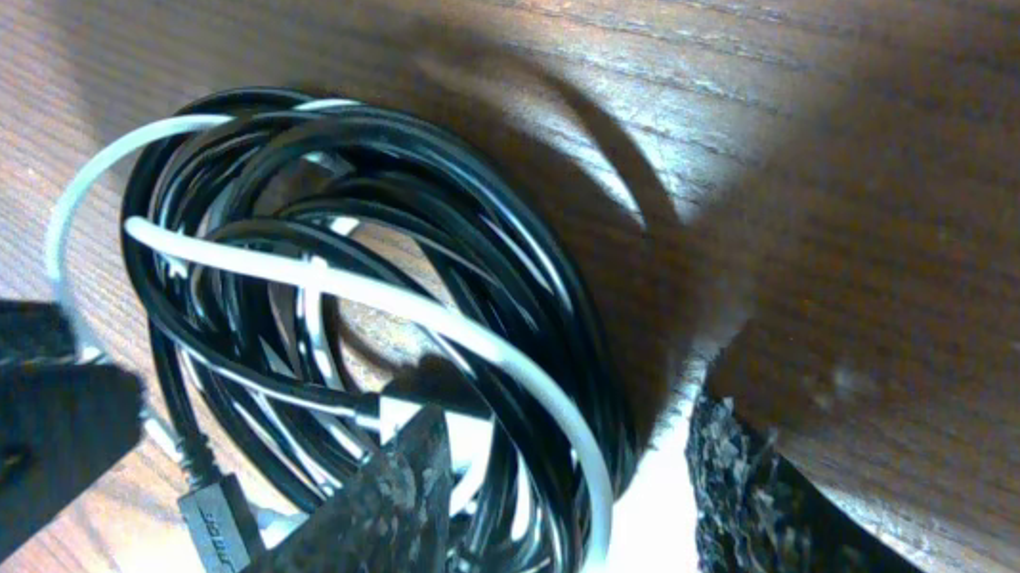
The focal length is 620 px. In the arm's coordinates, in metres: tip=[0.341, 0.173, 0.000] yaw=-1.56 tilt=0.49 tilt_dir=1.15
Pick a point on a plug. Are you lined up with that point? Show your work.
Plug: pixel (216, 514)
Going straight down, the gripper lands at: (562, 464)
Offset right in the picture ≈ -0.082 m
Offset up in the picture ≈ -0.034 m
Picture right, in the arm's axes = (cos(yaw), sin(yaw)) = (cos(-1.56), sin(-1.56)) = (0.011, -1.000)
Picture up, in the arm's axes = (-sin(yaw), cos(yaw)) = (1.000, 0.011)
Move = offset right × picture right + offset up × picture up = -0.082 × (0.011, -1.000) + (-0.034) × (1.000, 0.011) = (-0.035, 0.082) m
Target = tip + move = (0.341, 0.173) + (-0.035, 0.082) = (0.306, 0.255) m
Length of the move = √((-0.035)² + 0.082²) = 0.089 m
Lined up (within 0.02 m)? 0.089 ≥ 0.02, so no
